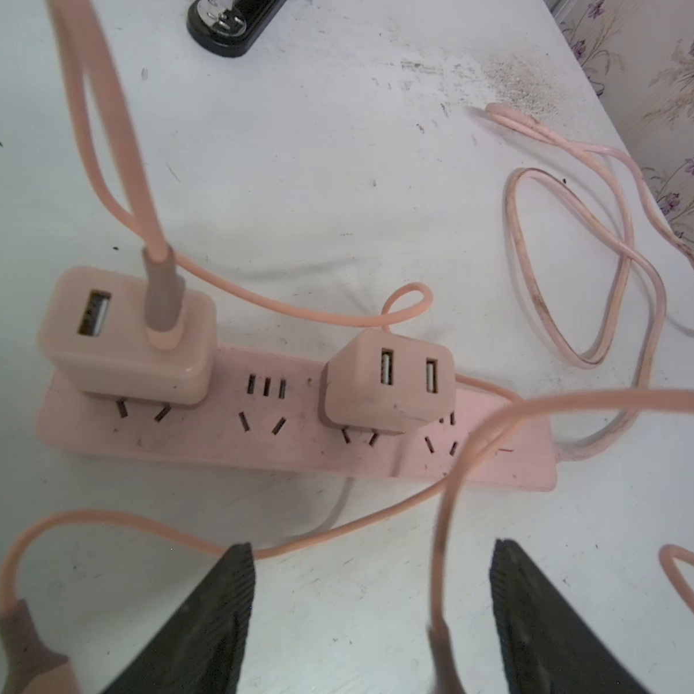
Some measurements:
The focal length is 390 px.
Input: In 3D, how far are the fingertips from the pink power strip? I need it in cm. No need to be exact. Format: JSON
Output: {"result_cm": 8}
